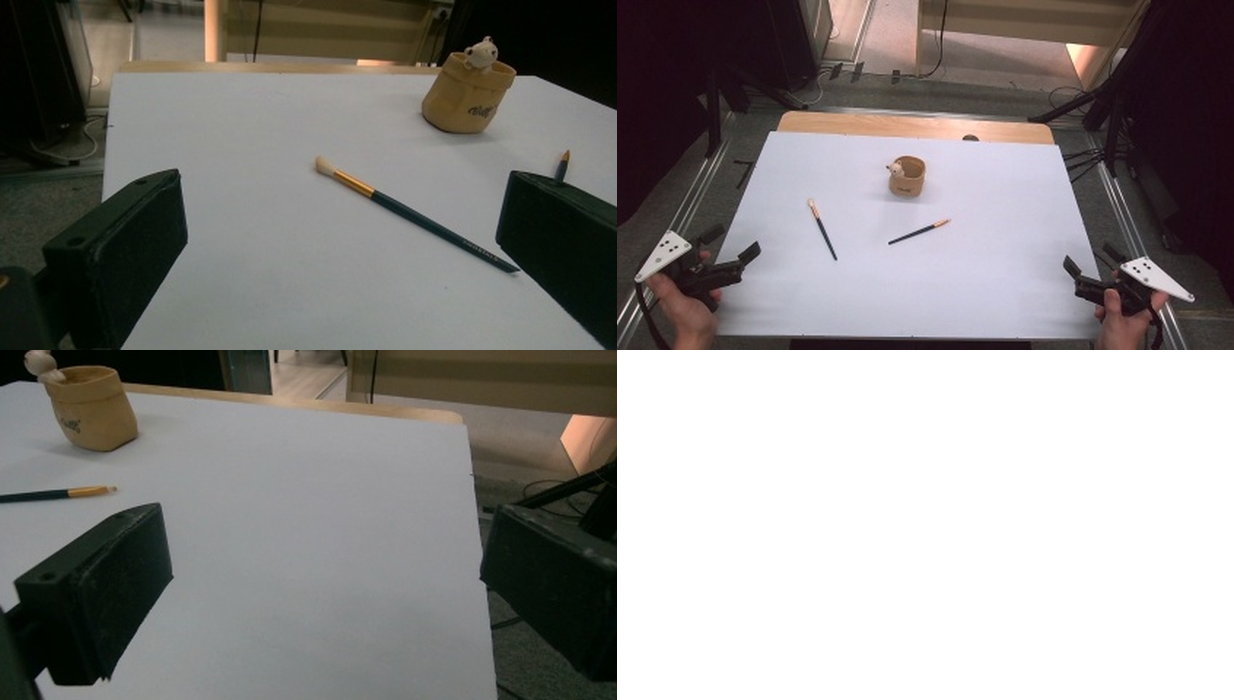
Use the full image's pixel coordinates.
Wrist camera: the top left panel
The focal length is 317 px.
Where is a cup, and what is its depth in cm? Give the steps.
Position in the image: (467, 90)
Opposite edges: (438, 77), (496, 108)
Apparent size = √((496 − 438)² + (108 − 77)²) = 66 px
Physical size ≈ 7.5 cm
Depth = focal length × physical size ÷ apparent size = 317 × 7.5 ÷ 66 = 36.0 cm
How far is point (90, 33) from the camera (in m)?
2.375
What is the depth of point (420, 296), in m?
0.186
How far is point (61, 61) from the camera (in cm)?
114.3
